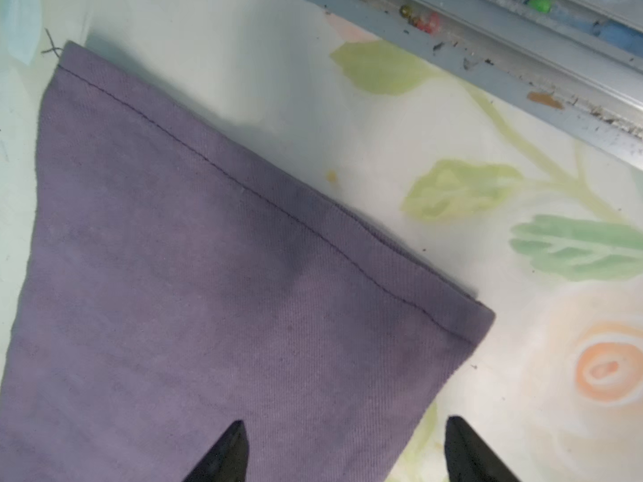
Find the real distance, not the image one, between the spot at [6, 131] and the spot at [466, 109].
25.8 cm
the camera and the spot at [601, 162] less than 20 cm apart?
yes
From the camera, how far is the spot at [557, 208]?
10.5 cm
